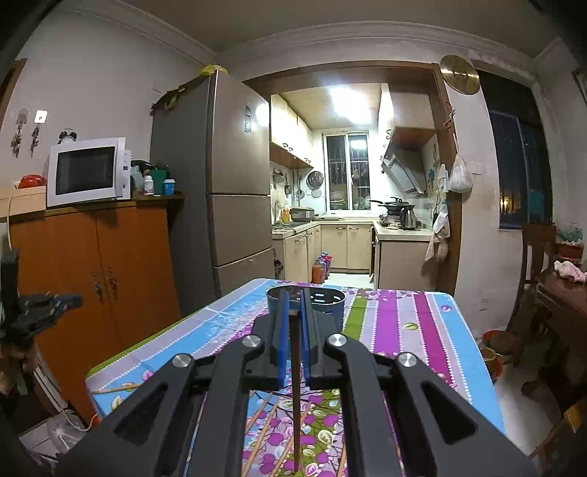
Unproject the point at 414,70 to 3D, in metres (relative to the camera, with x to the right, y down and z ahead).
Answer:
(0.887, -1.289, 1.129)

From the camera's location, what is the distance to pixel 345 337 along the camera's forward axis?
0.08m

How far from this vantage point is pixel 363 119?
2.95 meters

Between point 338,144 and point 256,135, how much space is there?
2.63 meters

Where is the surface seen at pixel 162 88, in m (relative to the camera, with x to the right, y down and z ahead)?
(-0.966, -1.121, 1.137)

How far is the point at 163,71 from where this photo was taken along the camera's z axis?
1080 mm

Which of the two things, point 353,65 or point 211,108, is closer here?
point 211,108

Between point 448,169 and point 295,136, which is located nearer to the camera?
point 448,169

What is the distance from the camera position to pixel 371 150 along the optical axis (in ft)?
11.04

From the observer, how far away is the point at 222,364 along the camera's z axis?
6.4 cm

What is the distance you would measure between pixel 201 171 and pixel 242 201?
0.962 ft

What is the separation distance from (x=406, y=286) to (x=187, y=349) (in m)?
1.70

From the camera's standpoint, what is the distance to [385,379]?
6.4 centimetres

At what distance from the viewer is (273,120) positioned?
6.767ft

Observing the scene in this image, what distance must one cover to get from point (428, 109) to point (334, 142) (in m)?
2.28

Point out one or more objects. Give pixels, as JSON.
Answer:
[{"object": "chopstick", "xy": [295, 385]}]

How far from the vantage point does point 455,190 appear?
3.818 ft

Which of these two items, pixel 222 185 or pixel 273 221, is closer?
pixel 222 185
